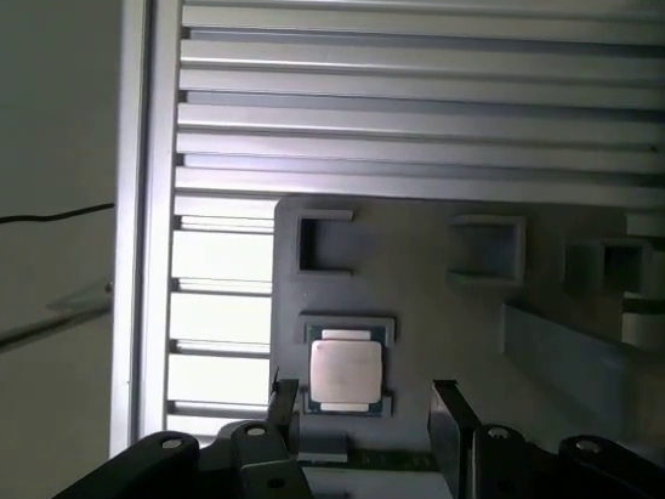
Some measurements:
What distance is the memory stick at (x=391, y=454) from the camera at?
30 centimetres
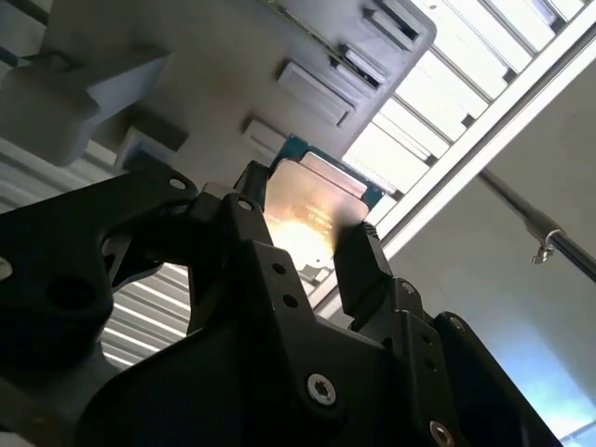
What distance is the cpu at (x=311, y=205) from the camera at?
14 centimetres
